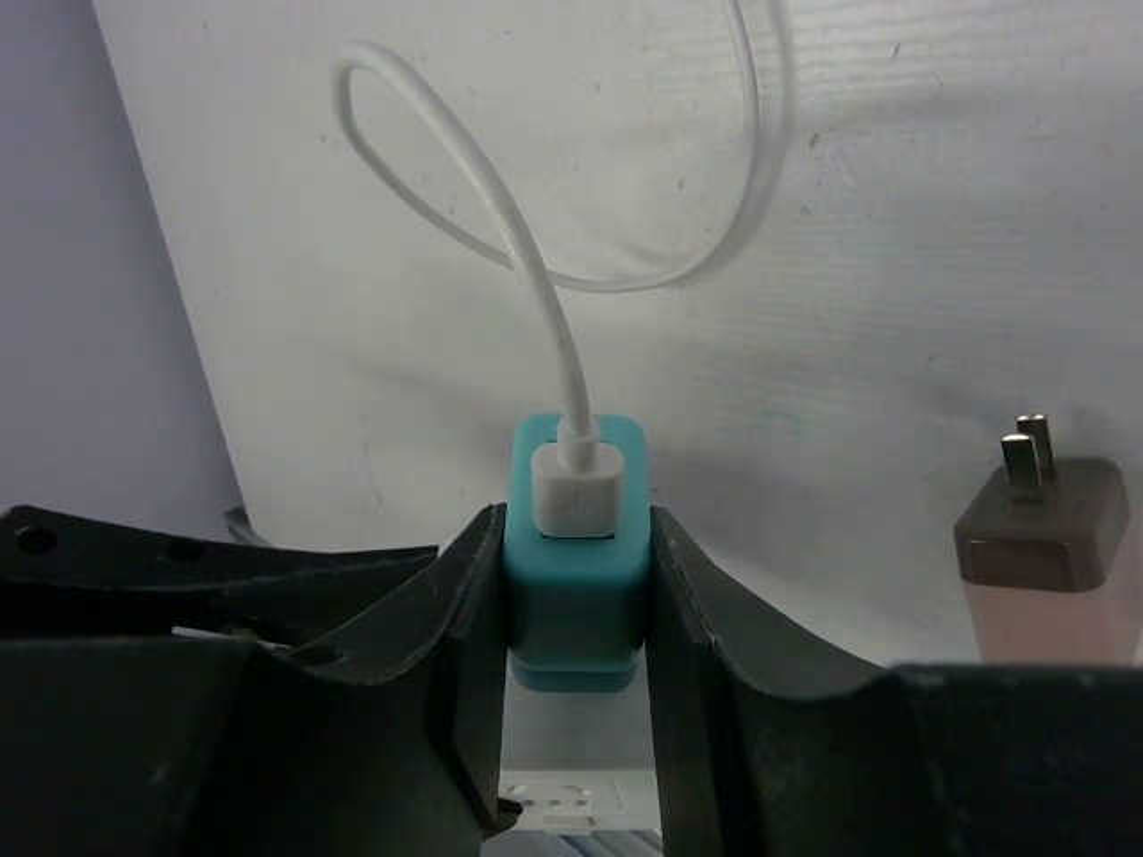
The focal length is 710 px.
In the camera view, does sliding the bright blue plug at pixel (577,590) toward the brown plug at pixel (1045,536) mean moving it right or left?
[a] left [b] right
b

An arrow in the image starts at the bright blue plug at pixel (577,590) and ends at the brown plug at pixel (1045,536). Ignoring vertical movement, which way does it point, left or right?
[a] right [b] left
a

